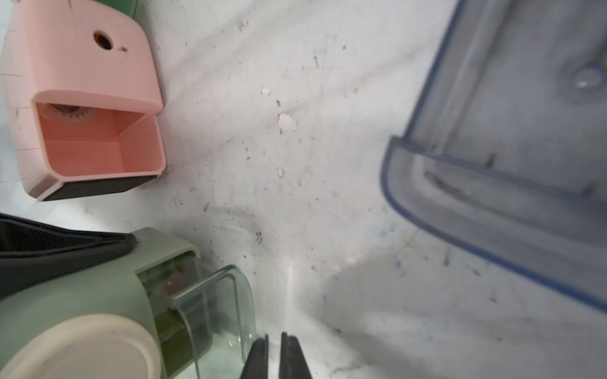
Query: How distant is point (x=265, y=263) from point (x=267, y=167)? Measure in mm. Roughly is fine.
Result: ~39 mm.
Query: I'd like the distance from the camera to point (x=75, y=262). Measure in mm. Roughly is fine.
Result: ~99 mm.
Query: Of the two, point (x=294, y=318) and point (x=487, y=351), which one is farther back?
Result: Point (x=294, y=318).
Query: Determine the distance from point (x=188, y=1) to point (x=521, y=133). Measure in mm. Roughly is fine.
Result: ~137 mm.
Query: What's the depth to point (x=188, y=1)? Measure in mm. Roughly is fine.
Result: ~124 mm.
